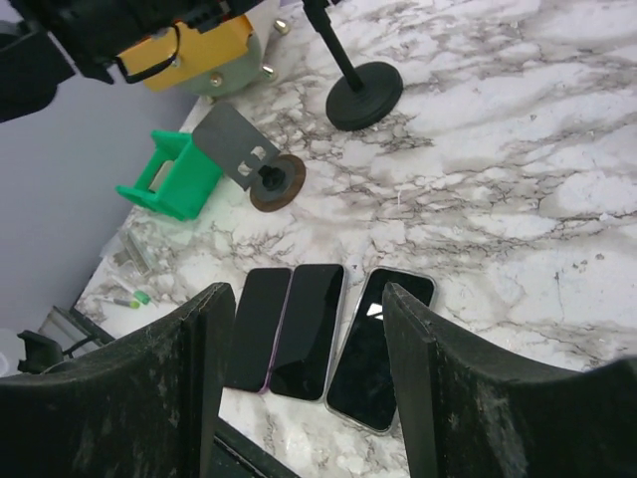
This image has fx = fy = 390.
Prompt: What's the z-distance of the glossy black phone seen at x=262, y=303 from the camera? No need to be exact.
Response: The camera is 18 in from the glossy black phone seen at x=262, y=303.

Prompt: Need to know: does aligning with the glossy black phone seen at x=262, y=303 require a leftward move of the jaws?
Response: yes

